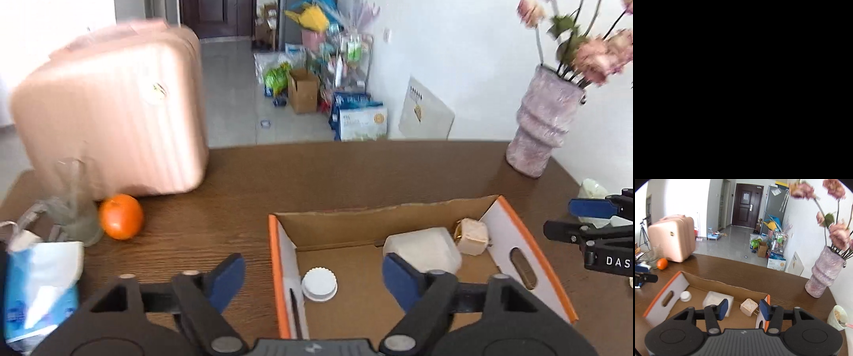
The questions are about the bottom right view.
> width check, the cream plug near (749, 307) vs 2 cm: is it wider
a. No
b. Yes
b. Yes
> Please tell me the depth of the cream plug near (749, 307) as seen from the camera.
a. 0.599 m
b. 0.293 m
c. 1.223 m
b. 0.293 m
